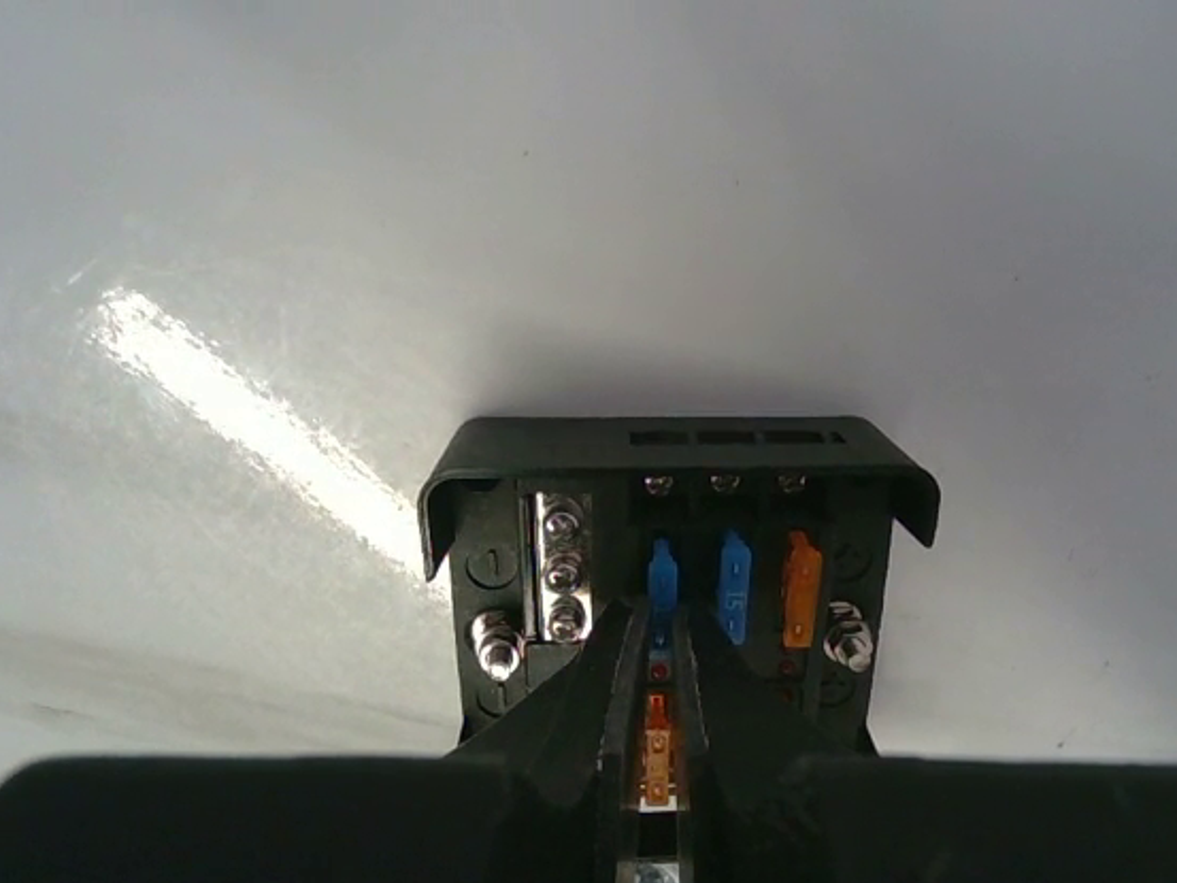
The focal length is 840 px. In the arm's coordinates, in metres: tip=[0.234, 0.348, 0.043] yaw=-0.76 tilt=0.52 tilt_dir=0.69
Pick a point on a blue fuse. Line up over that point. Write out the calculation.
Blue fuse: pixel (737, 558)
Going straight down, the gripper lands at: (638, 548)
Offset right in the image: about 0.016 m
Offset up in the image: about 0.012 m
Image right, in the arm's axes = (cos(yaw), sin(yaw)) = (cos(-0.76), sin(-0.76)) = (0.725, -0.689)
Image up, in the arm's axes = (-sin(yaw), cos(yaw)) = (0.689, 0.725)
Move = offset right * image right + offset up * image up = 0.016 * (0.725, -0.689) + 0.012 * (0.689, 0.725) = (0.020, -0.002) m
Target = tip + move = (0.234, 0.348) + (0.020, -0.002) = (0.254, 0.346) m
Distance to move = sqrt(0.020^2 + (-0.002)^2) = 0.02010 m
Lined up to begin with (within 0.02 m)? 0.02010 >= 0.02, so no
